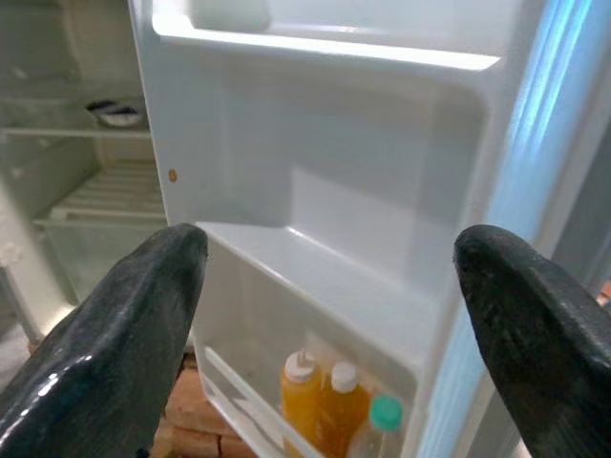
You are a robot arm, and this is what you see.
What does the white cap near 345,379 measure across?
1.2 inches.
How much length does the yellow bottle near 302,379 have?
3.7 inches.
